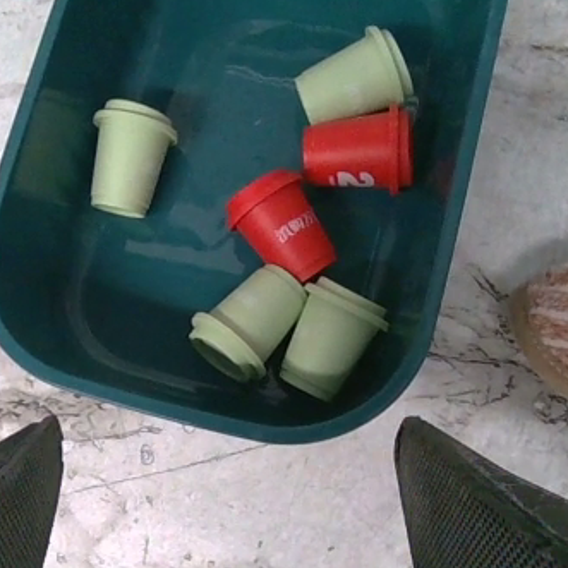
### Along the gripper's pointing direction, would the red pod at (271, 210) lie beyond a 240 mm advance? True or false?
False.

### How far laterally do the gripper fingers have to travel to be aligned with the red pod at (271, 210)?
Best guess: 1.9 cm to the right.

